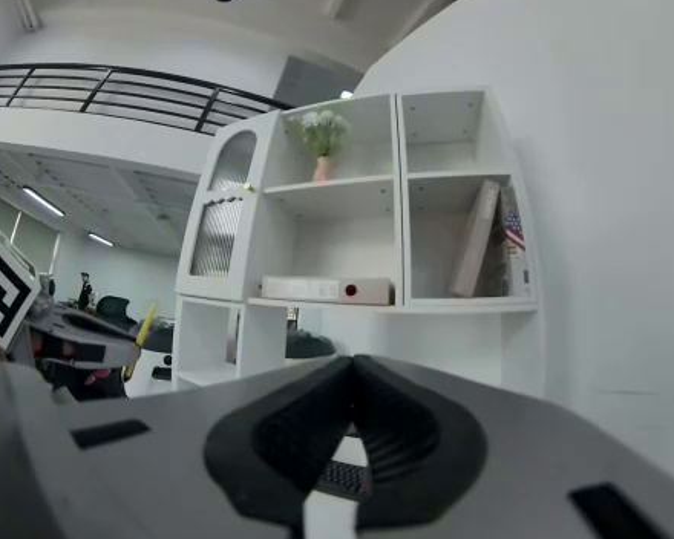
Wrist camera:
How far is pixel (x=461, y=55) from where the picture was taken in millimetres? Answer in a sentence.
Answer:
Pixel (x=461, y=55) is at a depth of 816 millimetres.
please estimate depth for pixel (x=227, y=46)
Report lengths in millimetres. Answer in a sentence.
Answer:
In this image, the depth of pixel (x=227, y=46) is roughly 2331 millimetres.
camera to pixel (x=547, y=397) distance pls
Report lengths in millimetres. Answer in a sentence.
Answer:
The estimated depth of pixel (x=547, y=397) from the camera is 475 millimetres.
